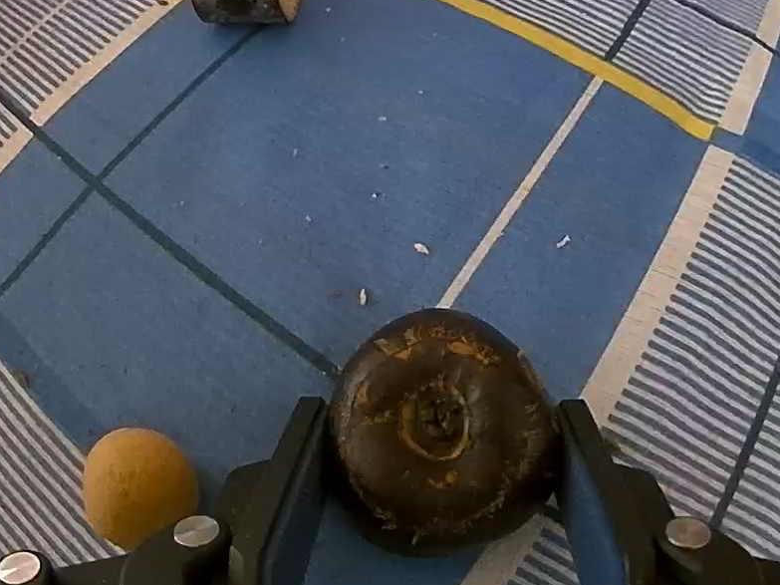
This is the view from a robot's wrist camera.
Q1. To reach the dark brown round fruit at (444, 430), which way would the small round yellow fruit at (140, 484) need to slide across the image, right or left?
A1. right

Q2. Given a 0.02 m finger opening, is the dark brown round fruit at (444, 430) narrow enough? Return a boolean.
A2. false

